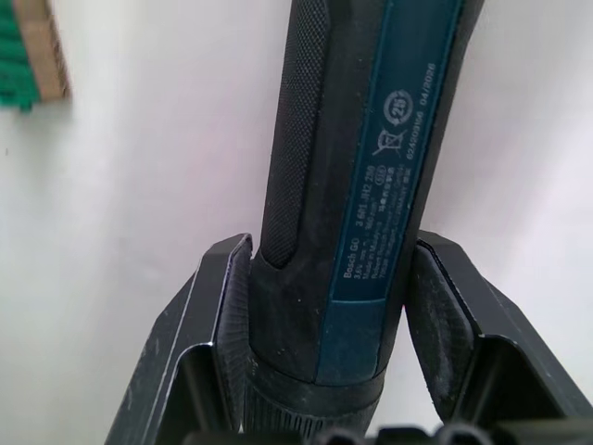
camera to the spot at pixel <538, 26> distance pls
Give it in inches. Digits only.
3.1

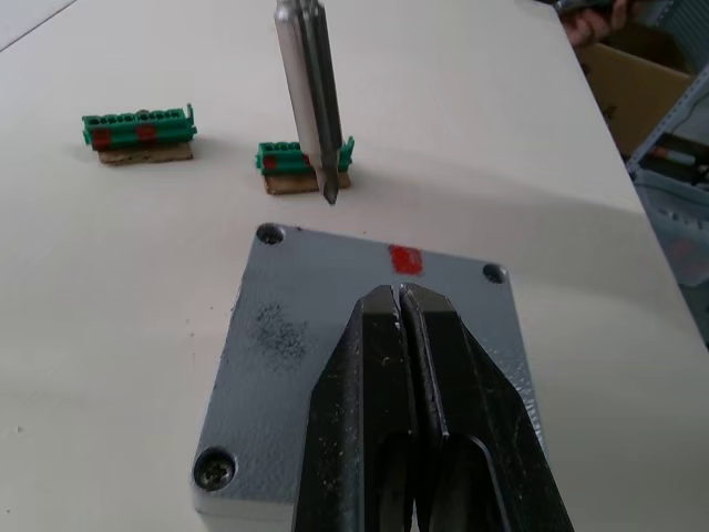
camera to the spot at pixel <48, 444> distance pls
Give it in inches. Digits only.
5.0

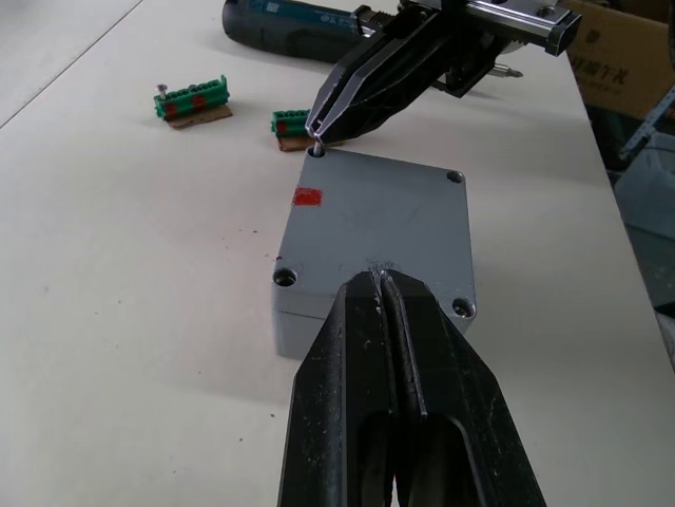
camera to the spot at pixel <442, 45> distance pls
Give it in inches. Digits only.
6.9

